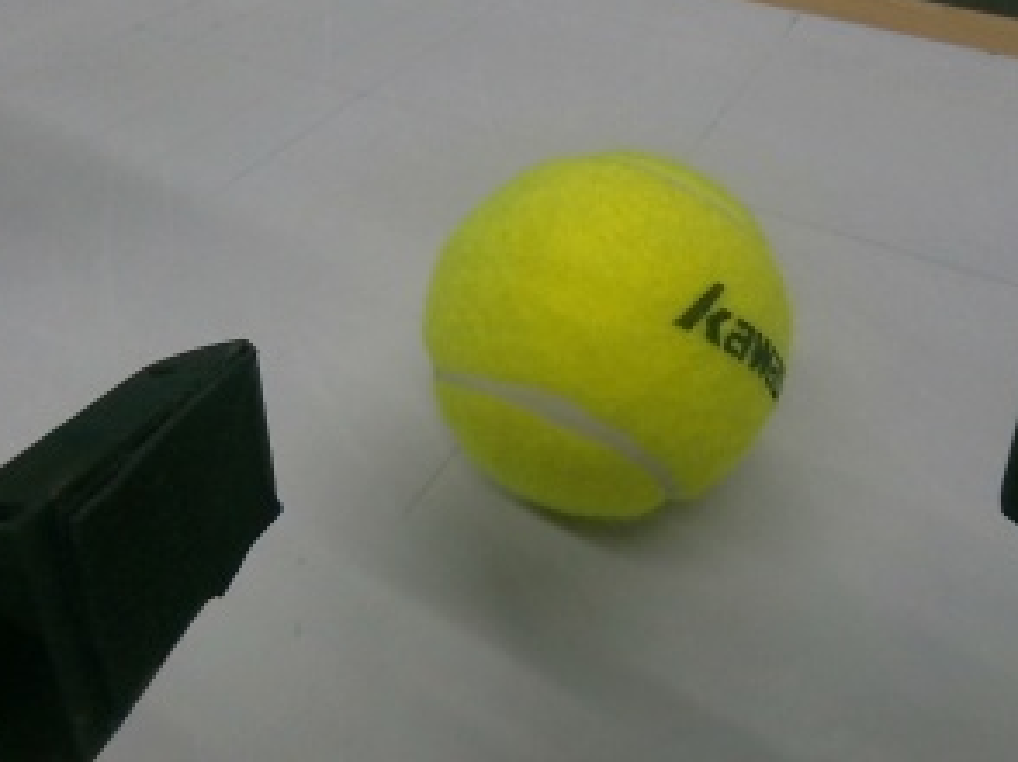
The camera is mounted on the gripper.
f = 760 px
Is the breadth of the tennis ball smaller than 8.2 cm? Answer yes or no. Yes.
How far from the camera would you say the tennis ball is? Approximately 10.9 cm.
